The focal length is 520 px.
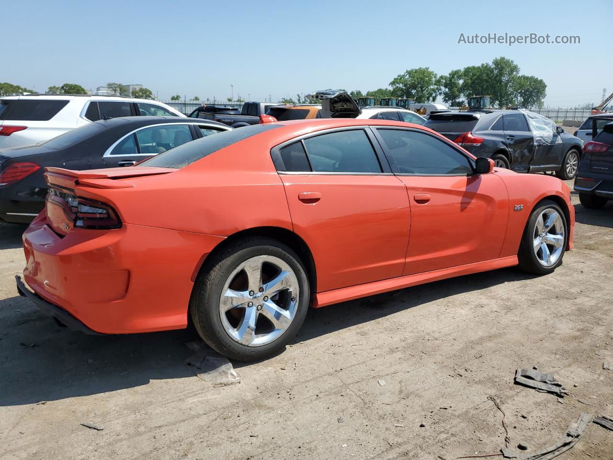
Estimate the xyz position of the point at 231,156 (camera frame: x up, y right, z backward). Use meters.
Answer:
(0.49, -0.50, -3.45)

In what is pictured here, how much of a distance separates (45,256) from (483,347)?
2.92m

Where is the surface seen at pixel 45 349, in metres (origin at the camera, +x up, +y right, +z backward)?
(-0.81, -1.77, -3.52)

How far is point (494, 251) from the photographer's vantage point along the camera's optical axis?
4.73m

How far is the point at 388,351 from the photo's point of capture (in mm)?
3561

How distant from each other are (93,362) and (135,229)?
1.05 meters

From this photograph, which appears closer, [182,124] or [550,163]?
[182,124]

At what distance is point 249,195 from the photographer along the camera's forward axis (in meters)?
3.29

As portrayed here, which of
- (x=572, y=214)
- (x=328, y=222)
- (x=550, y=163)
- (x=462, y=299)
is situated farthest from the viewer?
(x=550, y=163)

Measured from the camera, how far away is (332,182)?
3.68m

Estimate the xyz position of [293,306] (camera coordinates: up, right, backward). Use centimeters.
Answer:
(-52, -9, -350)

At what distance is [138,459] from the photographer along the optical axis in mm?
2430

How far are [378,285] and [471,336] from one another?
2.54 ft

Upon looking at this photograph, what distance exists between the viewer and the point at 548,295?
468 cm

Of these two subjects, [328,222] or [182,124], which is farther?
[182,124]

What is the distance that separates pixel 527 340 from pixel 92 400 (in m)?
2.92

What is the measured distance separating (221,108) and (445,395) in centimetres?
1611

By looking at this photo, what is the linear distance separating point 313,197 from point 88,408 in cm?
186

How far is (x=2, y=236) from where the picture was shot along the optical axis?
6.69 meters

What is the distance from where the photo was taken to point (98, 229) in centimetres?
291

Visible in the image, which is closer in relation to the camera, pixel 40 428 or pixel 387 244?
pixel 40 428

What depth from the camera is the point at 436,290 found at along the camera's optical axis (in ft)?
15.8

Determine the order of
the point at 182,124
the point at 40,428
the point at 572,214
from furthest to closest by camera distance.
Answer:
the point at 182,124 → the point at 572,214 → the point at 40,428
